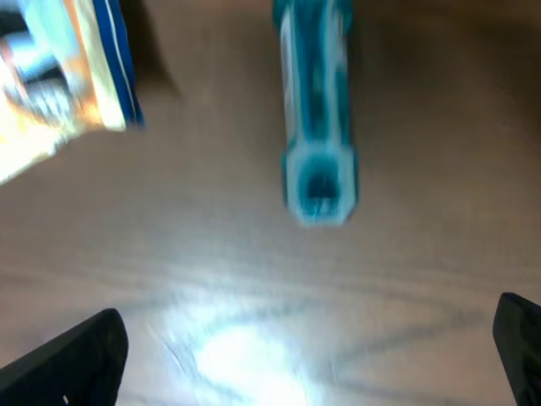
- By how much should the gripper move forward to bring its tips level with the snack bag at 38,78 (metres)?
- Around 0.11 m to go.
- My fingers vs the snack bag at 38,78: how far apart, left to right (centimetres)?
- 13 cm to the left to line up with the snack bag at 38,78.
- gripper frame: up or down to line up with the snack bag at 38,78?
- To aim directly at the snack bag at 38,78, the end effector must shift, in its own frame, up.
